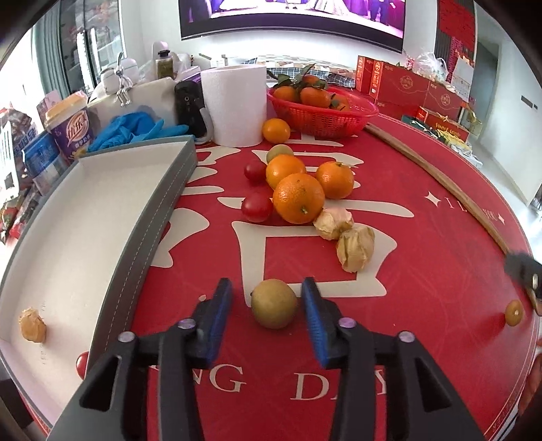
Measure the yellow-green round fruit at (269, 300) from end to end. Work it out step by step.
Physical size ≈ 2.8 cm
Opposite edges: (255, 286), (291, 322)
Size in pixels = √((291 − 255)² + (322 − 286)²) = 51 px
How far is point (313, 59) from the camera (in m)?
1.25
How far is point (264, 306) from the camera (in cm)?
10.3
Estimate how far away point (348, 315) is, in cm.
11.6
